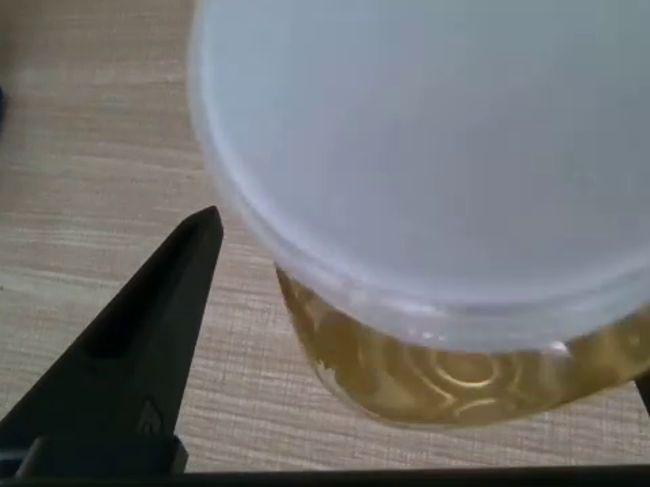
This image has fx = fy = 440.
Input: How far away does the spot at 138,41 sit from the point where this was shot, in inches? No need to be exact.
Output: 12in.
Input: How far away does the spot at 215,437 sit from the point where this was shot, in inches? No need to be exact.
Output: 8in.
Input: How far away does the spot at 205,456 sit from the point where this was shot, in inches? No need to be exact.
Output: 8in.
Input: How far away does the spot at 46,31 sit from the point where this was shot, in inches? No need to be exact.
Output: 13in.
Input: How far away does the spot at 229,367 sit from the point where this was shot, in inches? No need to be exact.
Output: 9in.
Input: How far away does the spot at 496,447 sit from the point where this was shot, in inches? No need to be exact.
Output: 7in.
